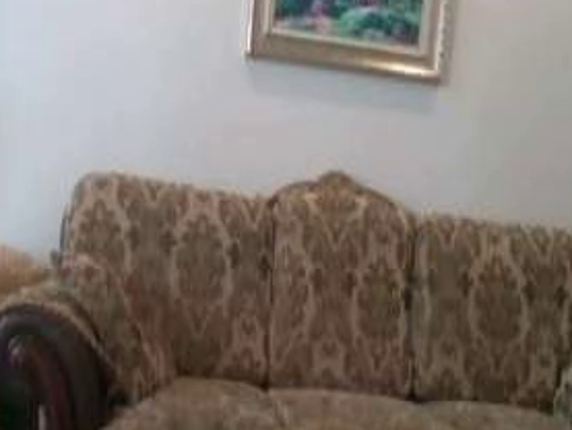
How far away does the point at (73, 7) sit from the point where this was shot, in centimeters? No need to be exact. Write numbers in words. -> two hundred seventy-two centimetres
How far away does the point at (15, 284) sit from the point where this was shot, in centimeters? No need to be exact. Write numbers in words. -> two hundred twenty-two centimetres
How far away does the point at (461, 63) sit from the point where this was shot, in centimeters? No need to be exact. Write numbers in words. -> three hundred one centimetres
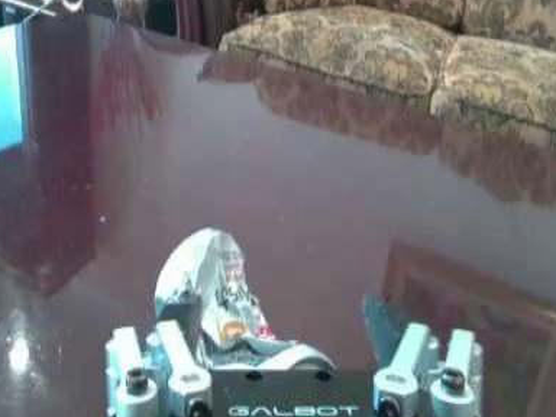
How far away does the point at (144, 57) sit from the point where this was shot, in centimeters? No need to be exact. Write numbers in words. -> seventy-three centimetres
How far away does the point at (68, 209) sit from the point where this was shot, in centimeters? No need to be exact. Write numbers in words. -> forty centimetres
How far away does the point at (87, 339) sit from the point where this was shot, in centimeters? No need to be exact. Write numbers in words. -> thirty centimetres
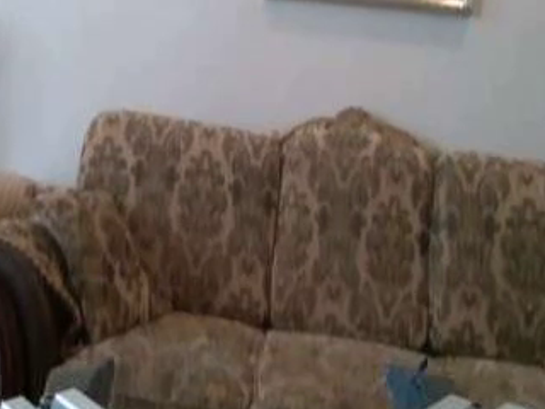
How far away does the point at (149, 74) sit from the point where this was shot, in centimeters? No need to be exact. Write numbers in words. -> two hundred thirty-seven centimetres
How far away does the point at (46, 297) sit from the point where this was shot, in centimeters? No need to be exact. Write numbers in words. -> one hundred forty-nine centimetres
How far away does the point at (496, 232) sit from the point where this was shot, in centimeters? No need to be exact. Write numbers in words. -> two hundred one centimetres
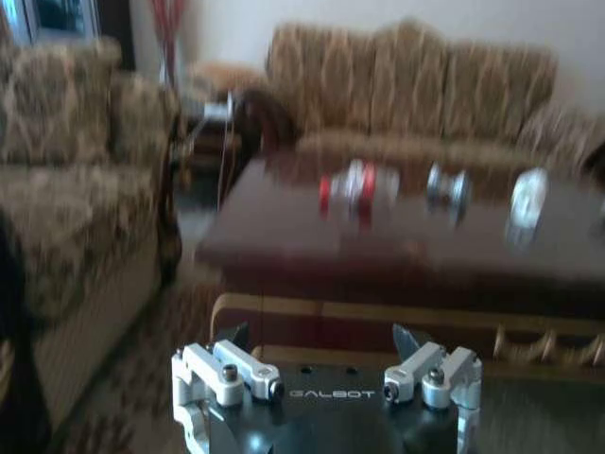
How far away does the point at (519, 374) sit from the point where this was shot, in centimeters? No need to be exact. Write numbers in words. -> seventy-one centimetres
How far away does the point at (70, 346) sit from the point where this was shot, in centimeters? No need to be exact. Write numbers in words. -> eighty-five centimetres
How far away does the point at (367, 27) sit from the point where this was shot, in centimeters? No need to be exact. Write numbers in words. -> two hundred forty-nine centimetres
